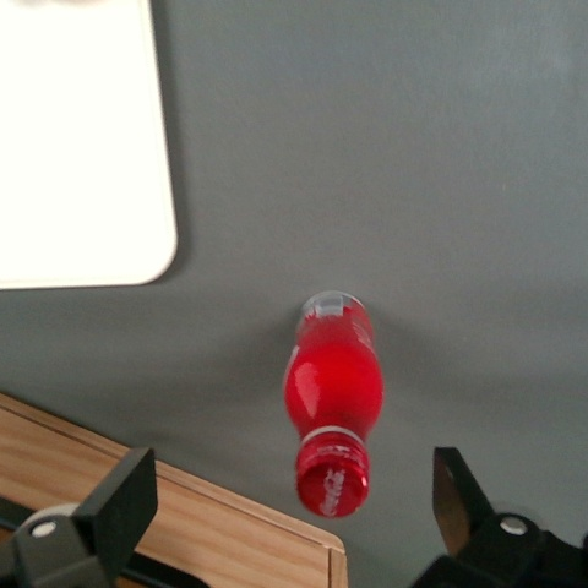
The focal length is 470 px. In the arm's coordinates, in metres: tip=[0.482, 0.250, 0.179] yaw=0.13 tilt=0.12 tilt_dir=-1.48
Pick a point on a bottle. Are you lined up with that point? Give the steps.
Bottle: pixel (333, 374)
Where the gripper would land: (300, 363)
Error right in the image ≈ 0.016 m
Error up in the image ≈ 0.000 m
Image right, in the arm's axes = (cos(yaw), sin(yaw)) = (cos(0.13), sin(0.13)) = (0.992, 0.130)
Image up, in the arm's axes = (-sin(yaw), cos(yaw)) = (-0.130, 0.992)
Move = error right × image right + error up × image up = 0.016 × (0.992, 0.130) + 0.000 × (-0.130, 0.992) = (0.016, 0.002) m
Goal = tip + move = (0.482, 0.250) + (0.016, 0.002) = (0.498, 0.252) m
Length of the move = √(0.016² + 0.002²) = 0.016 m
Lined up (within 0.02 m)? 0.016 < 0.02, so yes
